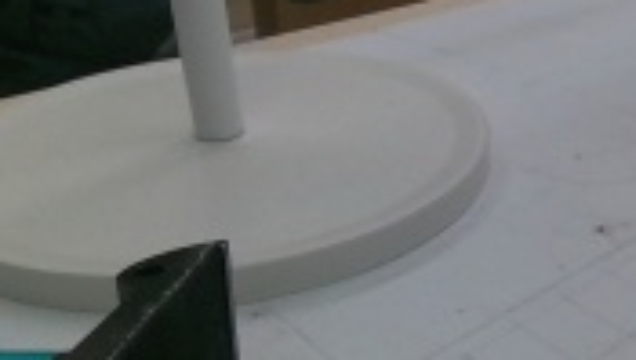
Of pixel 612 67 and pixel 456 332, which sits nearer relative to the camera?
pixel 456 332

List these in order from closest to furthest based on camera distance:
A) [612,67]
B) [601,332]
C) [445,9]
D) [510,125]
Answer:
[601,332]
[510,125]
[612,67]
[445,9]

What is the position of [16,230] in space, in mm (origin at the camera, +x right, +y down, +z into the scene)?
(-90, 16, 255)

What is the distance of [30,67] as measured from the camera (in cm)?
111.7

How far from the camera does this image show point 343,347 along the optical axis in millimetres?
206

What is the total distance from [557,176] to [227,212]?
0.12 meters

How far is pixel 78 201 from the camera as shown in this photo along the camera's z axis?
10.70 inches

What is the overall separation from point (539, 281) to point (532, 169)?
0.08 m

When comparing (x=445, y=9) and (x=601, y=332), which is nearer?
(x=601, y=332)

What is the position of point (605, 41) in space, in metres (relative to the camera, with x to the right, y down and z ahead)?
(0.167, -0.081, 0.445)

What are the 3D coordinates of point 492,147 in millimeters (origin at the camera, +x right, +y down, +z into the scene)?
(72, -14, 318)

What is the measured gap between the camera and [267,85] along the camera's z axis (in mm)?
366

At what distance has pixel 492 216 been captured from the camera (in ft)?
0.86

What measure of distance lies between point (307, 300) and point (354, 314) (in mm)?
16

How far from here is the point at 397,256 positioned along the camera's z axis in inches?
9.62

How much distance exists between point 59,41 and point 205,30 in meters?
0.88

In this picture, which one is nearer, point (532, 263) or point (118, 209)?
point (532, 263)

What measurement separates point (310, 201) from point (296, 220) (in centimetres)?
1.2

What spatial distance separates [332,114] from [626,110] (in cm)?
13.4

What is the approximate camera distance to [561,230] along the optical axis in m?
0.25

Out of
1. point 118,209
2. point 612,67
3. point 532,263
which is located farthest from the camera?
point 612,67

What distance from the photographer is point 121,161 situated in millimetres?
299

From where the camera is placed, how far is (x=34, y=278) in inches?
9.24
